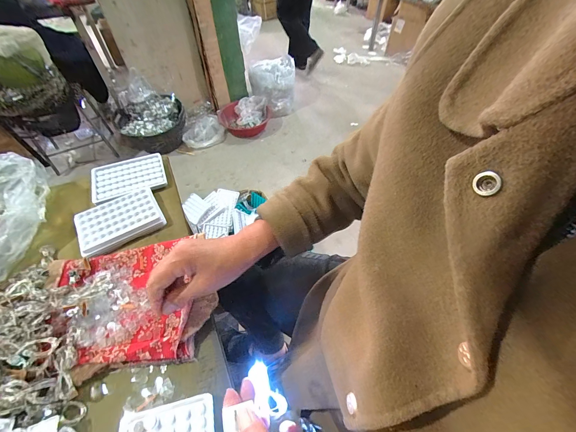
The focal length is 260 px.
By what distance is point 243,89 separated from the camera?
1.914 m

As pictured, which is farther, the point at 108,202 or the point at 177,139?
the point at 177,139

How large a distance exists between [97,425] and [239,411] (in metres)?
0.187

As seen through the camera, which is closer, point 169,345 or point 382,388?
point 382,388

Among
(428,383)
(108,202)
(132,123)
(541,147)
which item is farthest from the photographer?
(132,123)

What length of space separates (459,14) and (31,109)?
175.3 cm

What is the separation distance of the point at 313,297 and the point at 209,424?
23.6 cm

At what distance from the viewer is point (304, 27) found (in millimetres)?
2012

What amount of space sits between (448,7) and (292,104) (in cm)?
186.9

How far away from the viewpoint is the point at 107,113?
6.243 feet

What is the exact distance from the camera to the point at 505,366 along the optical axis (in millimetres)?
143

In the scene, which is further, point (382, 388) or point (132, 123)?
point (132, 123)

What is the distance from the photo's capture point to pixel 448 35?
0.176 m

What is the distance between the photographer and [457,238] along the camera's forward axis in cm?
12.9

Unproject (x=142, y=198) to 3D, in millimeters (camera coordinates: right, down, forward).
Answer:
(-259, -31, 467)

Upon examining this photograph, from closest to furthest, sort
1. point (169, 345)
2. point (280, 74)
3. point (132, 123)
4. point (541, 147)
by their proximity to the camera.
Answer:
point (541, 147), point (169, 345), point (132, 123), point (280, 74)

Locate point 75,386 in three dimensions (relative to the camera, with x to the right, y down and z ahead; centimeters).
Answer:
(-24.5, 19.7, 30.4)

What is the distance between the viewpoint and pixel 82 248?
0.406 meters

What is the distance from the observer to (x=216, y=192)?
102.5cm

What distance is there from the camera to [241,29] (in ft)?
5.092

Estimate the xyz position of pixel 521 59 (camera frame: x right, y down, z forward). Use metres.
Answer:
(0.128, -0.086, 0.144)

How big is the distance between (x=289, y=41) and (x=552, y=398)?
93.93 inches

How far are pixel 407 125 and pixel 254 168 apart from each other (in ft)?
4.708
